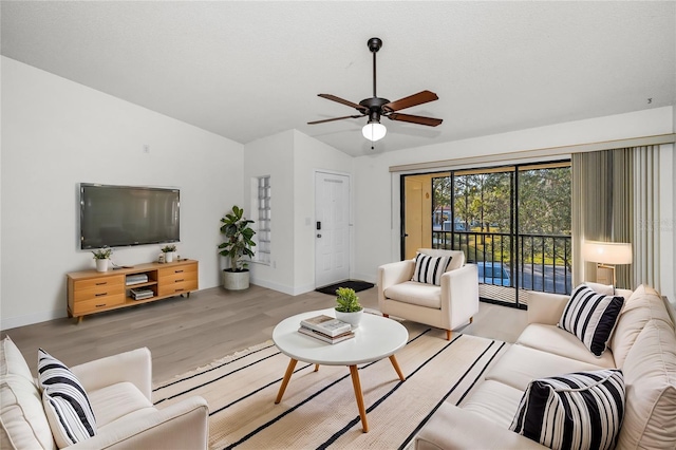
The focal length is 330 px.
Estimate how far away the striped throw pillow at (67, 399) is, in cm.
111.0
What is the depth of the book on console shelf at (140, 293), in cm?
425.4
